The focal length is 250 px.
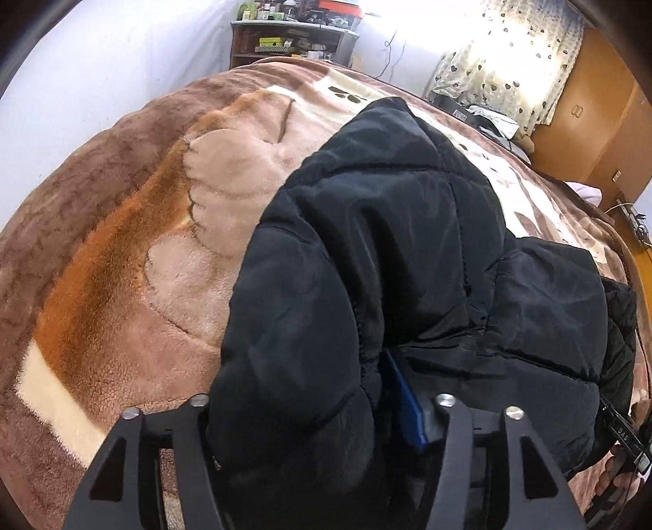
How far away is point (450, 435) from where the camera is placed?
0.192 feet

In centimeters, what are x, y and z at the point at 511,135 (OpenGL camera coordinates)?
(123.4, 98.8, -107.8)

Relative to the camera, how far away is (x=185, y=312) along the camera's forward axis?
17.9 cm

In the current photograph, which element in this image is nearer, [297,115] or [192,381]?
[192,381]

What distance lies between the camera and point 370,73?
1309mm

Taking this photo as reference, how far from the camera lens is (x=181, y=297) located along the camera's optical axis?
18.1 centimetres

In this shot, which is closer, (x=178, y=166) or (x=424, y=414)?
(x=424, y=414)

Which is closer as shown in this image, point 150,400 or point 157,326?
point 150,400

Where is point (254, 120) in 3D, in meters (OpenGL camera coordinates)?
(-0.111, 0.262, -0.325)

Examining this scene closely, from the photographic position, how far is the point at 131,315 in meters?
0.15

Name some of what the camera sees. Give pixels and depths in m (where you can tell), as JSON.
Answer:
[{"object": "brown plush blanket", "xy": [122, 253], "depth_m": 0.168}, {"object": "black puffer jacket", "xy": [387, 253]}]

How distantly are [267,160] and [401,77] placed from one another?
1.78 m

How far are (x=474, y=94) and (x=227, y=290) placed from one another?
6.638 feet

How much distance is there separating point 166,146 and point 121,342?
0.24m

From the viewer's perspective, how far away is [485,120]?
1.11m

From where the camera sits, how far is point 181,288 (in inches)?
7.26

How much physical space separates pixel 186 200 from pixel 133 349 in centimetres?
15.2

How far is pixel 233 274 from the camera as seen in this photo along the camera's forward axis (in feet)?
0.68
